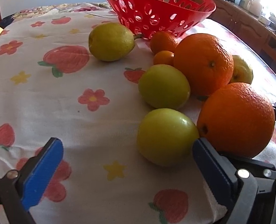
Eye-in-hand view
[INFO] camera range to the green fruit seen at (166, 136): 5 in
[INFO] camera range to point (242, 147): 4 in
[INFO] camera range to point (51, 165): 4 in
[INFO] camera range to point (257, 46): 42 in
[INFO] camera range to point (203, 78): 6 in
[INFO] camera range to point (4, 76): 7 in
